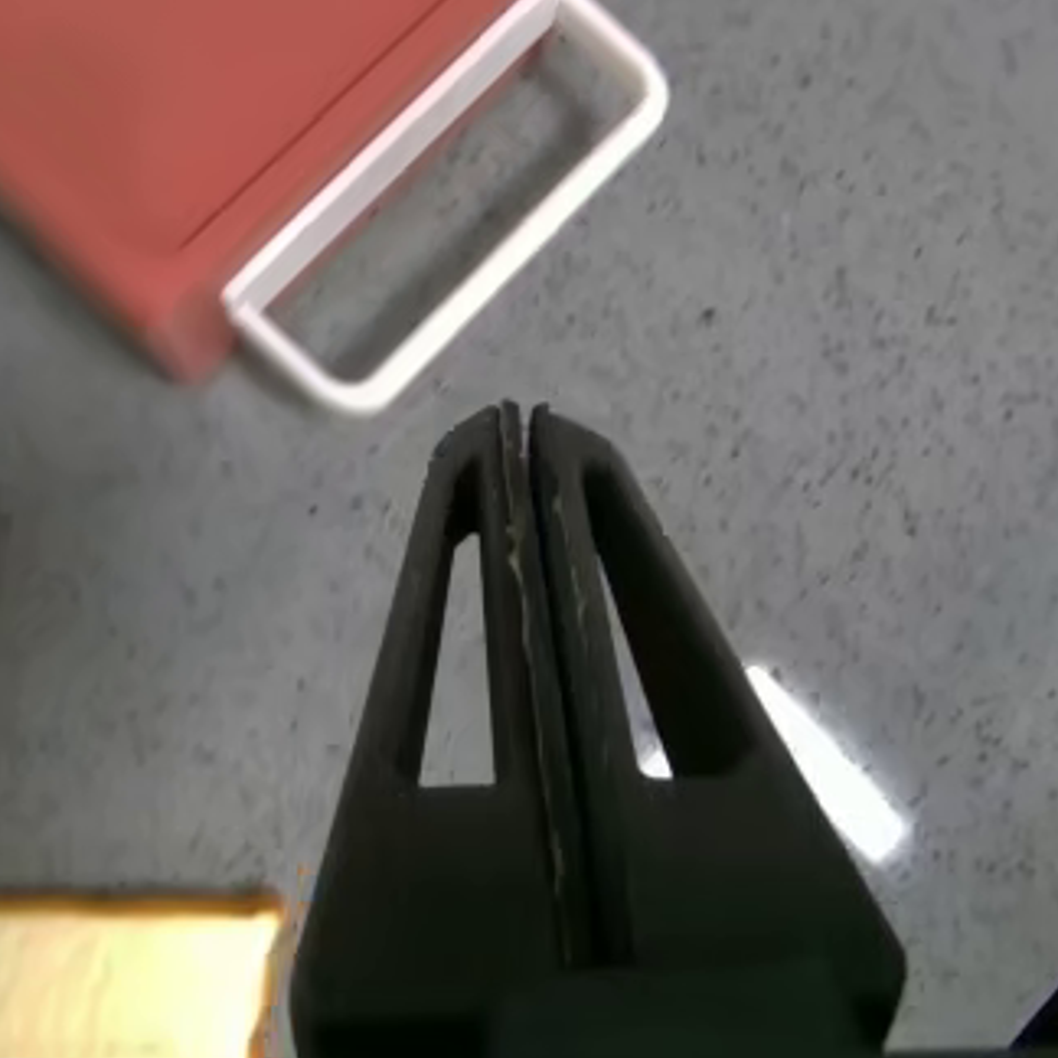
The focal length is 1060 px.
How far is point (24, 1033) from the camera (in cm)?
30.1
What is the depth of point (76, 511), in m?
0.338
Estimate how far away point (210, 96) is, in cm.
28.4
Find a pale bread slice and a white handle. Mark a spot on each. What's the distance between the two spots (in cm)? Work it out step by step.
Pale bread slice: at (50, 984), depth ~ 30.3 cm
White handle: at (553, 4), depth ~ 32.2 cm
Gap across the image ~ 32.7 cm
Depth gap = 32.2 - 30.3 = 1.9 cm
Total distance = sqrt(gap across the image**2 + depth gap**2) = sqrt(32.7**2 + 1.9**2) = 32.8 cm
